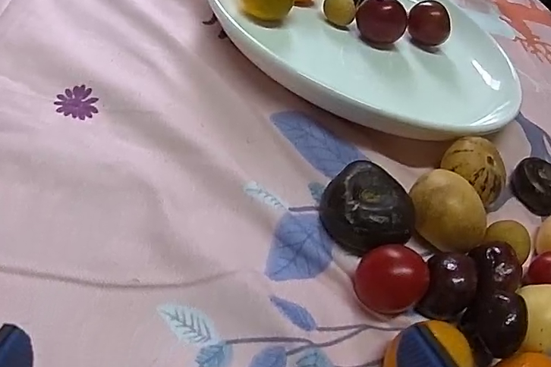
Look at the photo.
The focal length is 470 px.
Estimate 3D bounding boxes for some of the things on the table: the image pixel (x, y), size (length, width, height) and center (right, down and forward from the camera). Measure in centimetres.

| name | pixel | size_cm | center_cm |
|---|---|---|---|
| red tomato | [389, 279] | [2.9, 2.5, 2.6] | [4.9, 4.4, 19.7] |

